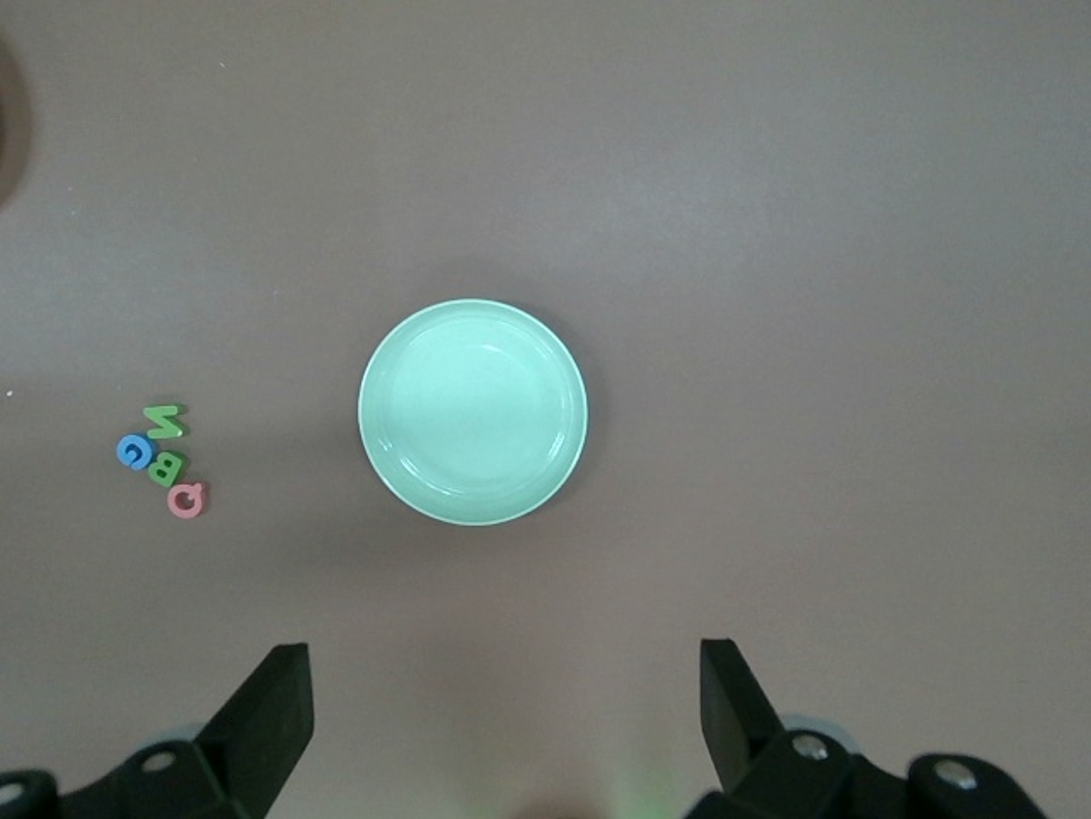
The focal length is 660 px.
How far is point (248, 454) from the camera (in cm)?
60.6
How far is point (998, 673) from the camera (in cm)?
63.2
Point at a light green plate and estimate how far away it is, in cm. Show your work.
Position in the image: (471, 391)
Edges: (358, 412), (587, 412)
Apparent size = 587 - 358 = 229 px
True size ≈ 19.8 cm
Depth = focal length · true size / apparent size = 660 · 19.8 / 229 = 57.1 cm
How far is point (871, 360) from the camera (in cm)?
58.5
